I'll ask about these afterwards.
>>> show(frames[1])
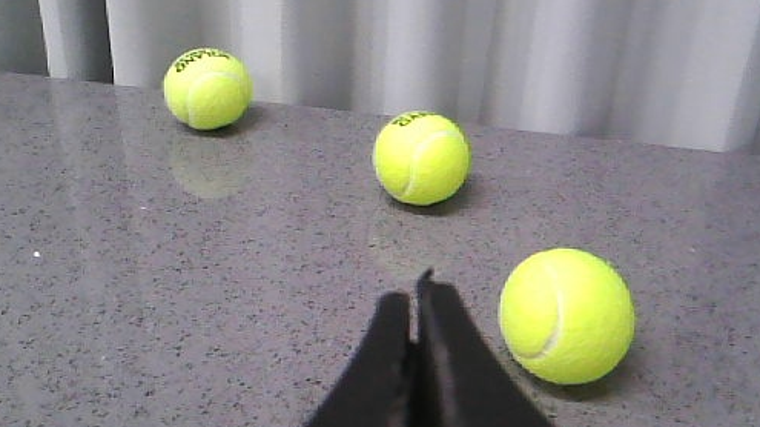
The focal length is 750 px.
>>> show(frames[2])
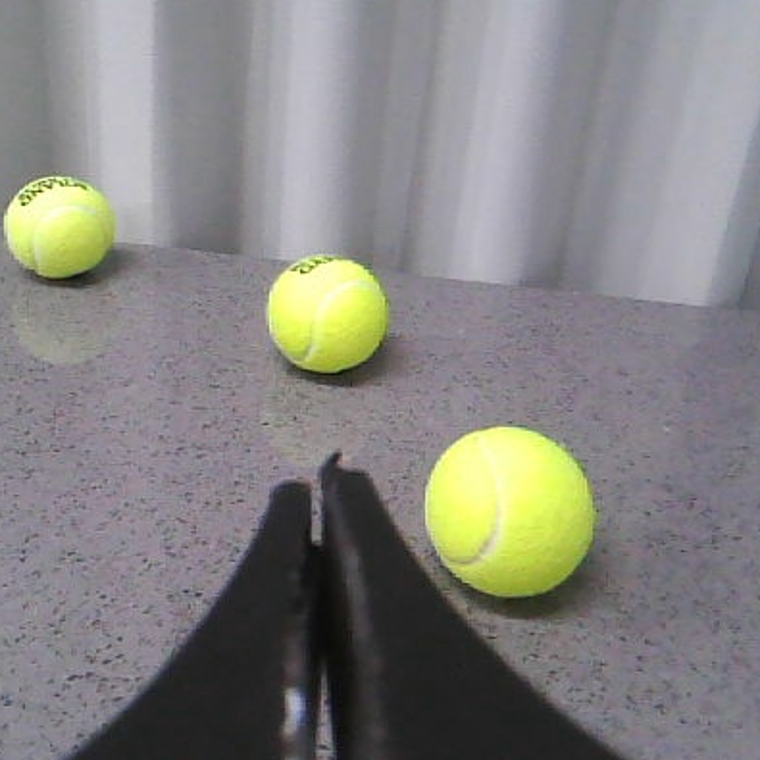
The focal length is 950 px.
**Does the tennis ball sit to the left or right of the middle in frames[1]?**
Right

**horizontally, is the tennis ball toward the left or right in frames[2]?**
Right

